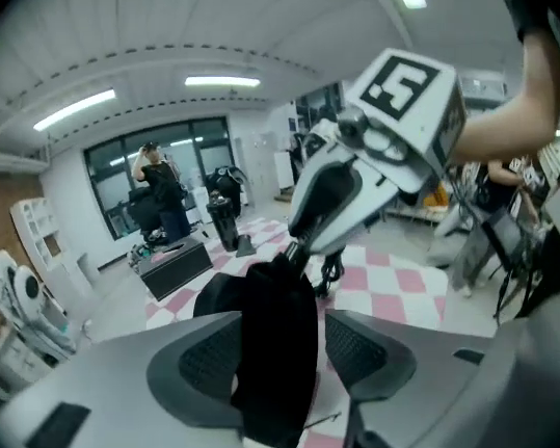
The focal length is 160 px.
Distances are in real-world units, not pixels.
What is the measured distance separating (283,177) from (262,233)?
12.357 feet

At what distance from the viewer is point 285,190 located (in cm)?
426.7

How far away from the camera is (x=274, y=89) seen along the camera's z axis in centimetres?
297.1

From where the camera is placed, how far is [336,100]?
4.191 m

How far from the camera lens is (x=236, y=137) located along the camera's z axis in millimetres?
3585

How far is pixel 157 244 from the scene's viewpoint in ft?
6.236

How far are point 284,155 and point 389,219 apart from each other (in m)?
3.046

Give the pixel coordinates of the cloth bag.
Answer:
(273, 349)

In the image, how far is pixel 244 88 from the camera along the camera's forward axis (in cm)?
277.0

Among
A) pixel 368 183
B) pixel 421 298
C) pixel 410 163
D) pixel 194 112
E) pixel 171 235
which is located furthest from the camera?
pixel 194 112

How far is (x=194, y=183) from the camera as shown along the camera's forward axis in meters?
3.378

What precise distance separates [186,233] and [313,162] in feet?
6.811

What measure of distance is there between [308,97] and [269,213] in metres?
3.976

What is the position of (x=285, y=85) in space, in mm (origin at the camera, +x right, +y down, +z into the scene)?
(87, -3025, 2831)

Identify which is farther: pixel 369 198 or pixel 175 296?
pixel 175 296

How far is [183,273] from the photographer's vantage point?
413 millimetres

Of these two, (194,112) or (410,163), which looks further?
(194,112)

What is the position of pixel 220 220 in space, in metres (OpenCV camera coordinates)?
(-0.195, -0.011, 0.504)
